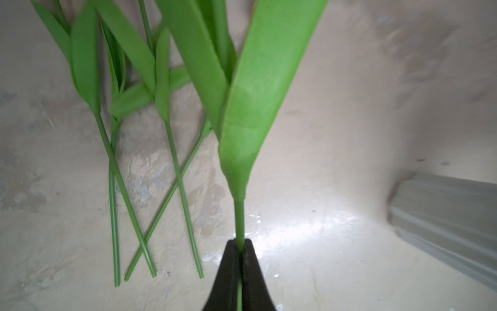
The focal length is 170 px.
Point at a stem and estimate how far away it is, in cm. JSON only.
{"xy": [114, 166], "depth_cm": 17.7}
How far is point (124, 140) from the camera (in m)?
0.189
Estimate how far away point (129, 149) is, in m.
0.189
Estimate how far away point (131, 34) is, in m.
0.155
